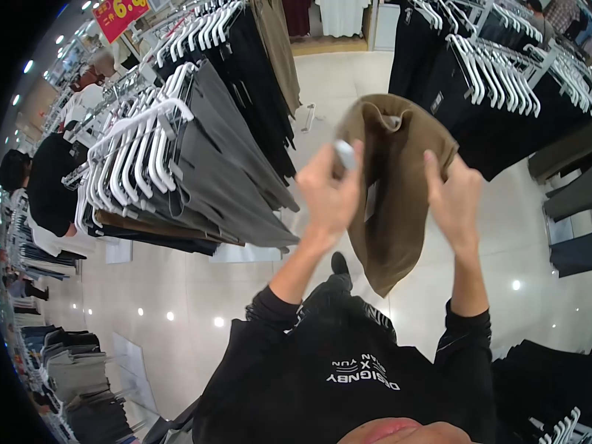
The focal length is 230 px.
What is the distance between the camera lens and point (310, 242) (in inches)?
12.53

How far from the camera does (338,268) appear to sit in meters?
1.55

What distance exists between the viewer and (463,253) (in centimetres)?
23.0

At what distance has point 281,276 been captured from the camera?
13.95 inches

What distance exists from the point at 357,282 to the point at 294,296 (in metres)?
1.29

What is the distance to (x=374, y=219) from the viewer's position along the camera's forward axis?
1.719 ft

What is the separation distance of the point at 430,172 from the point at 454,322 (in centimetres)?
29.7

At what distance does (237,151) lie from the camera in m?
0.74

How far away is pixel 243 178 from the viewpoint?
75.6 cm

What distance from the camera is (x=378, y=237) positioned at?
57.1cm

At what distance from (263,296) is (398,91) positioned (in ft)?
4.88

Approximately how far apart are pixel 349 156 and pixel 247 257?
5.193 ft

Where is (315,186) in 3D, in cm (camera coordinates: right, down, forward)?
(2.3, -4.2, 26.7)

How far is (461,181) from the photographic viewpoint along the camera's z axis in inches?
8.01

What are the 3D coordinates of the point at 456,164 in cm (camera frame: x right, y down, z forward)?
(18.6, -7.2, 21.3)

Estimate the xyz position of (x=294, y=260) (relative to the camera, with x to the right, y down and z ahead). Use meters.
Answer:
(-0.003, 0.058, 0.342)
